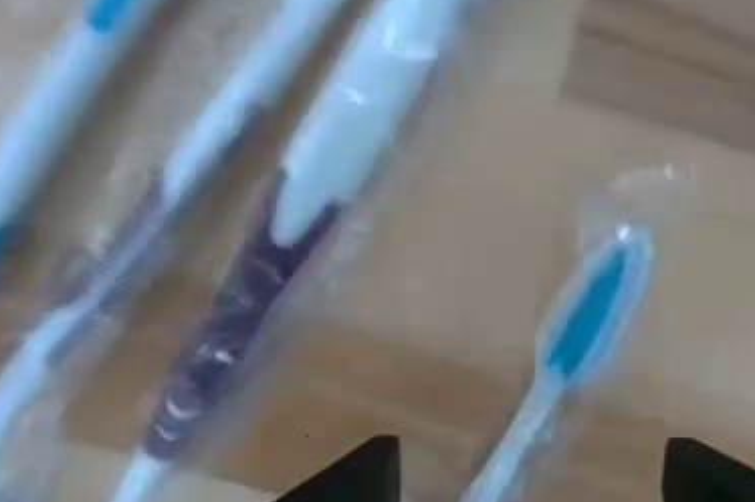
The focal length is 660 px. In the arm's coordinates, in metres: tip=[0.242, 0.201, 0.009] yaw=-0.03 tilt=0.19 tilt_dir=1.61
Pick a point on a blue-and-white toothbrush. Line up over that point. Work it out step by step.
Blue-and-white toothbrush: at (537, 412)
Spot straight below the gripper: (526, 428)
Gap right in the image: about 0.002 m
Gap up in the image: about 0.003 m
Image right, in the arm's axes = (cos(yaw), sin(yaw)) = (cos(-0.03), sin(-0.03)) = (1.000, -0.030)
Image up, in the arm's axes = (-sin(yaw), cos(yaw)) = (0.030, 1.000)
Move = gap right * image right + gap up * image up = 0.002 * (1.000, -0.030) + 0.003 * (0.030, 1.000) = (0.002, 0.003) m
Target = tip + move = (0.242, 0.201) + (0.002, 0.003) = (0.244, 0.204) m
Length of the move = sqrt(0.002^2 + 0.003^2) = 0.004 m
Lined up before the move (within 0.02 m)? 0.004 < 0.02, so yes
